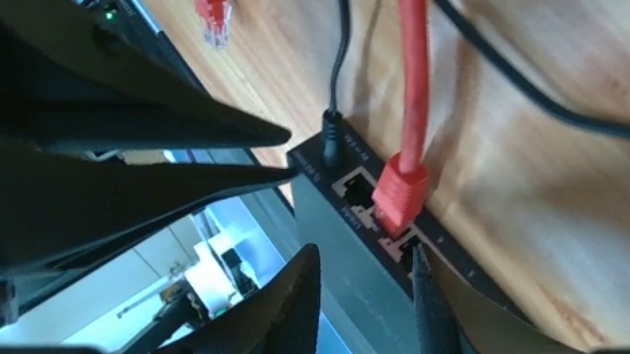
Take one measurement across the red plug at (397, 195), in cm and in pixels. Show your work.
Physical span: about 1.5 cm
Opposite edges: (376, 185), (421, 207)
Span in the image = sqrt((421 - 376)^2 + (207 - 185)^2) = 50 px
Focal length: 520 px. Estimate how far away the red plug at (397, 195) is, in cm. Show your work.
Distance = focal length * physical span / span in the image = 520 * 1.5 / 50 = 15.6 cm
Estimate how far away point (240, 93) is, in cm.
29.4
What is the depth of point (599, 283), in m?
0.119
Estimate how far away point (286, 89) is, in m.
0.225
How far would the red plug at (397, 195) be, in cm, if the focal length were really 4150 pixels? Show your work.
Distance = focal length * physical span / span in the image = 4150 * 1.5 / 50 = 124.5 cm
